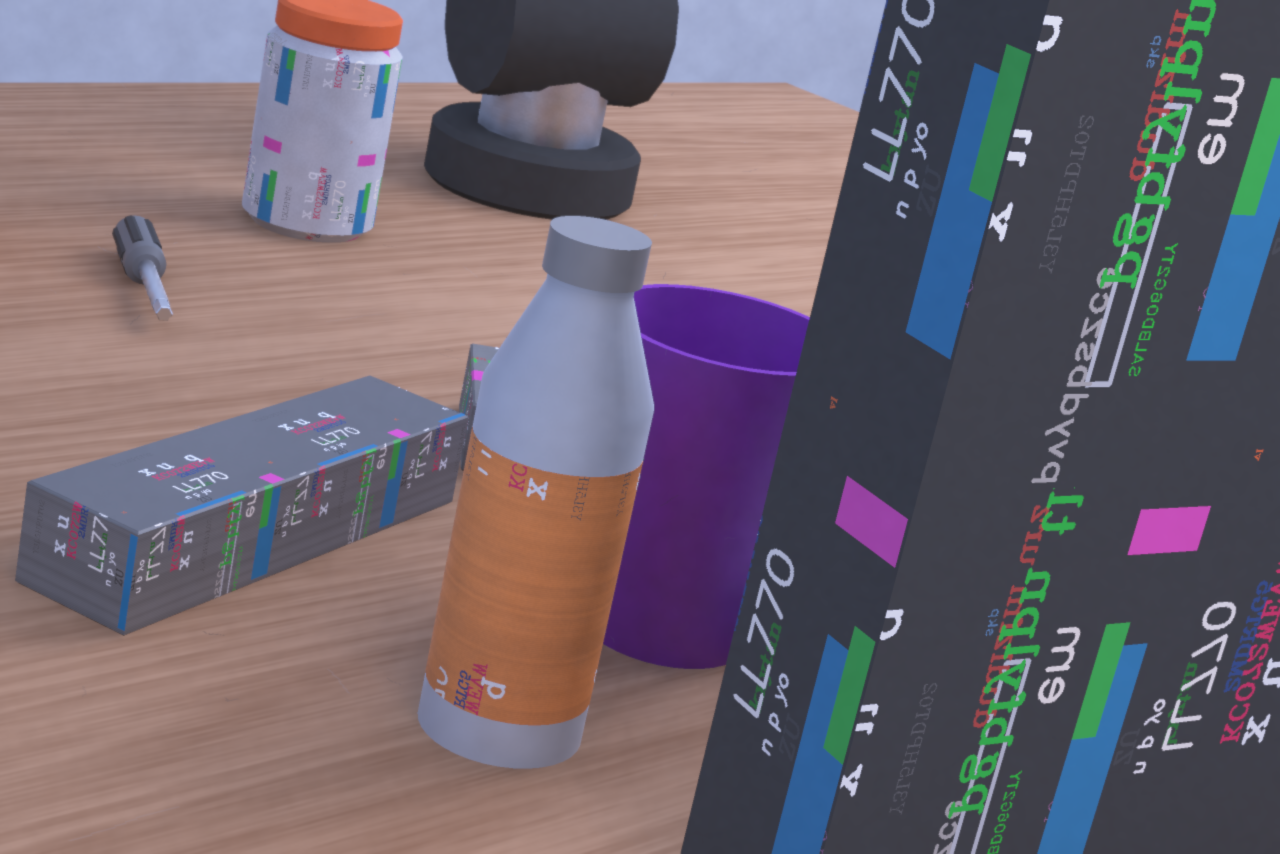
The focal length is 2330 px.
Query: Length of the bottle (longest side)?
Result: 16.8cm
Query: What width must the gripper clear to close on the bottle?
Result: 5.1cm
Query: Find the distance between the cup at pixel (x=701, y=468) and the camera.
Result: 75.8cm
